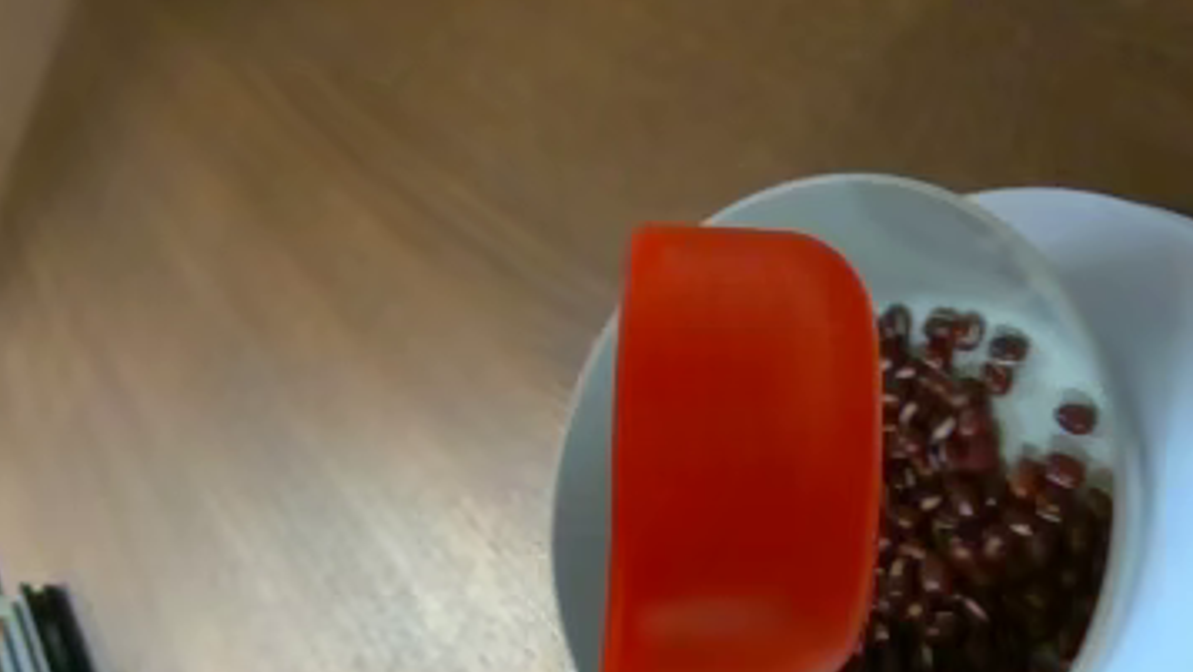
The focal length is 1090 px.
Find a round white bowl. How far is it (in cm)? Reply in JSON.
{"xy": [934, 252], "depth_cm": 20.7}
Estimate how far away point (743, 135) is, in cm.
33.0
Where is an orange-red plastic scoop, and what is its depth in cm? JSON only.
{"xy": [746, 459], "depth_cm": 10.2}
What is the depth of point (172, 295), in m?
0.599
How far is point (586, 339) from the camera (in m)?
0.364
